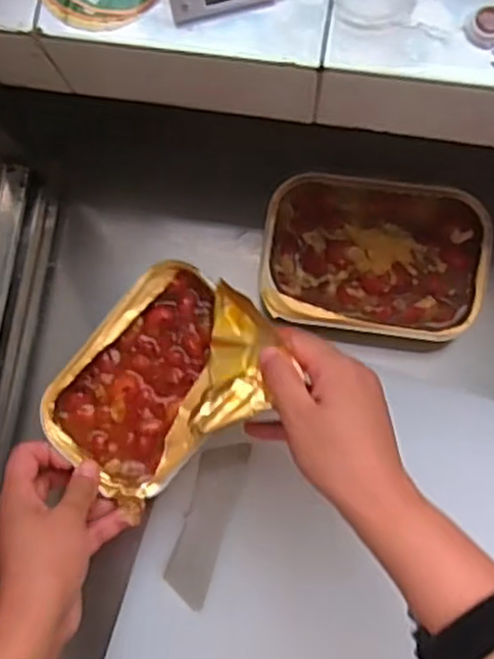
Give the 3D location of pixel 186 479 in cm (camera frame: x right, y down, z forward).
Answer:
(-4.6, 11.3, 55.3)

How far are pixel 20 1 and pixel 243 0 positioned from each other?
11.6 centimetres

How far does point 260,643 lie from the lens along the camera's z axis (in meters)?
0.526

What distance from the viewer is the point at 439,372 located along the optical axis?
0.578m

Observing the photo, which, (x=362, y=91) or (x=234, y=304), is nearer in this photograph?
(x=234, y=304)

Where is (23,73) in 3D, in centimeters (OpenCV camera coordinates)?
(-13.9, -15.9, 46.2)

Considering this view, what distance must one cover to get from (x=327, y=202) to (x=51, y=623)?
1.124 feet

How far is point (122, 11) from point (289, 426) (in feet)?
0.787

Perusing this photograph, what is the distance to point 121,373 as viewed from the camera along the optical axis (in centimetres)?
52.1

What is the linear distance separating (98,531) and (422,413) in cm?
26.0

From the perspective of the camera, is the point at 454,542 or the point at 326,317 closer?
the point at 454,542

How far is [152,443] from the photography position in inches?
20.29

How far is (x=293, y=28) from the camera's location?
1.265 feet

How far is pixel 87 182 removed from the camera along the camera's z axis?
0.633 metres

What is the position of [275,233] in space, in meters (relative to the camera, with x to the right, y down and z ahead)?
(0.020, -0.071, 0.552)

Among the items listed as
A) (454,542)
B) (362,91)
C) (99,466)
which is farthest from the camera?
(362,91)

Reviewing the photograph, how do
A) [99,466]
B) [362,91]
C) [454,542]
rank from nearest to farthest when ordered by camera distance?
[454,542], [99,466], [362,91]

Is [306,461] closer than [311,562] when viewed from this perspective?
Yes

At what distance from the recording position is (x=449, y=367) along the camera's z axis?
57.6 centimetres

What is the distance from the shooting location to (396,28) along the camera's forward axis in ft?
1.254

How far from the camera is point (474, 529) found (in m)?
0.554

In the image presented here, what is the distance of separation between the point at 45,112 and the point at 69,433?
0.237 m

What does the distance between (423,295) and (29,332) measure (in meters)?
0.303
